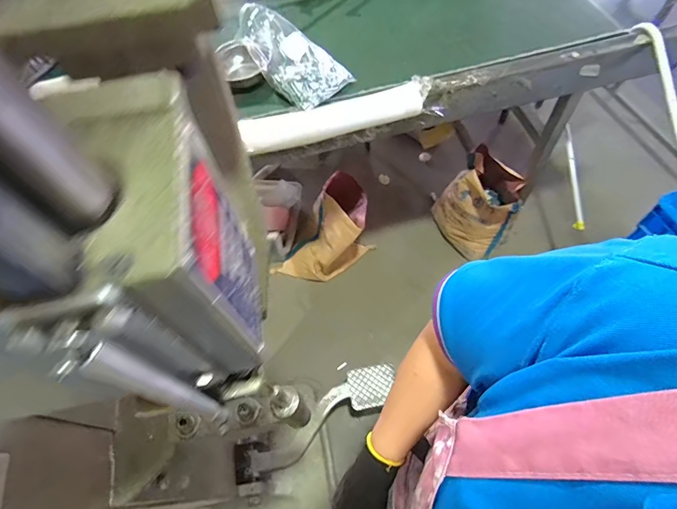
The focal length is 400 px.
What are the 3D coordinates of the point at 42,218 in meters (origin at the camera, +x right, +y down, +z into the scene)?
(-0.090, -0.011, 0.120)

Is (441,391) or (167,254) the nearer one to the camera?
(167,254)

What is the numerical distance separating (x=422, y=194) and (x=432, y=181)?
0.217 m

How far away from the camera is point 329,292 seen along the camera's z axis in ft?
5.179

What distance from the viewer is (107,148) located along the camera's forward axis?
153mm

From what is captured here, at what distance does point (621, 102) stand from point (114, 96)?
2.494 meters

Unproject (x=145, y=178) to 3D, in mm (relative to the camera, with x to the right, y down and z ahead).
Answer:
(-69, -27, 143)

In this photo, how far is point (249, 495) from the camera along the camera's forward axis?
111.6 centimetres

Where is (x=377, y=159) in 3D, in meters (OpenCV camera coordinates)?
(0.203, -0.497, 2.075)

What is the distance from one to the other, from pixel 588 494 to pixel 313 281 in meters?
1.464

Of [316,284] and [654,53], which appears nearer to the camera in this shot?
[654,53]

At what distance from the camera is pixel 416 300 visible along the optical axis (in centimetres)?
156.0

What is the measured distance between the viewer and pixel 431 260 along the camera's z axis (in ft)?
5.419

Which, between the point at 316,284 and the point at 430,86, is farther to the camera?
the point at 316,284

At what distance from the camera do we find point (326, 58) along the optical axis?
926 millimetres

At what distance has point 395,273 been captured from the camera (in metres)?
1.607

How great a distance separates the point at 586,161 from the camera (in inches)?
88.22

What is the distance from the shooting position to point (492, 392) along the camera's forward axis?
273mm

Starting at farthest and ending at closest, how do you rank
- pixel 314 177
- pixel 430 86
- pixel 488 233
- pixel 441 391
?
pixel 314 177, pixel 488 233, pixel 430 86, pixel 441 391

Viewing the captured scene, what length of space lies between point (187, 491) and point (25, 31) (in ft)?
4.067

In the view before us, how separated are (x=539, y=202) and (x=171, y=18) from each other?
6.245 feet

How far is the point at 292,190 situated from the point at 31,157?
5.441ft

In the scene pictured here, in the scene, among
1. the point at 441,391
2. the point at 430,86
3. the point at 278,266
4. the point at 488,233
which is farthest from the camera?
the point at 278,266
